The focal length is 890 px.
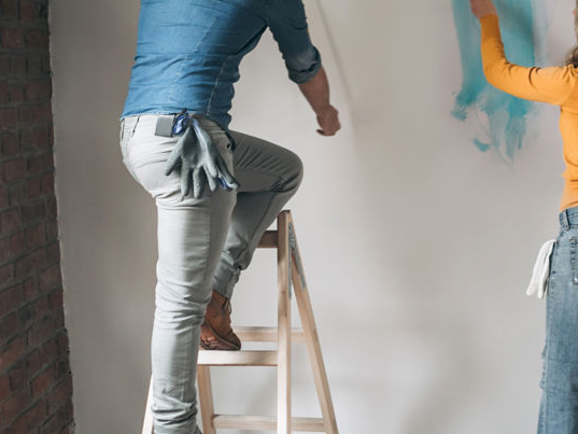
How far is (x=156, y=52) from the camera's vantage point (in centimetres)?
203

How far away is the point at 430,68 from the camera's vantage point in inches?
108

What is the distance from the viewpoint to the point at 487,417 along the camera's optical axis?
2878mm

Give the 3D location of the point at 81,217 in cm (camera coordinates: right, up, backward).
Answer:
(-66, 0, -298)

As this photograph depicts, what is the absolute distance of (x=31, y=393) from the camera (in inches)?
111

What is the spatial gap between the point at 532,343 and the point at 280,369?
37.9 inches

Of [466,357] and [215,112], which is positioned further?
[466,357]

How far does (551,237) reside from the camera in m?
2.75

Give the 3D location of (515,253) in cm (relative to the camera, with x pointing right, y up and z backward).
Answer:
(72, -12, -278)

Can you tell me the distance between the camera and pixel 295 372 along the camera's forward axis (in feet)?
9.70

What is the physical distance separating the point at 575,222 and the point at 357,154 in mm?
839

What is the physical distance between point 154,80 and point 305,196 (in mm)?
932

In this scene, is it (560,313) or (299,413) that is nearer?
(560,313)

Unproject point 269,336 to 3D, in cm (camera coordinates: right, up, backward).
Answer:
(-5, -33, -248)

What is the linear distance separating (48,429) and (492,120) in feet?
5.59

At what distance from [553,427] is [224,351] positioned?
0.88 meters

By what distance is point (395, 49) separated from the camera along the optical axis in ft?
9.00

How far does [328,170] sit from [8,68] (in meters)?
0.97

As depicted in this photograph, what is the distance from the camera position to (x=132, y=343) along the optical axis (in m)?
3.01

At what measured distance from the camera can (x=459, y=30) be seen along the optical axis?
2705mm

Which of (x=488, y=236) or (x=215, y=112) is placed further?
(x=488, y=236)
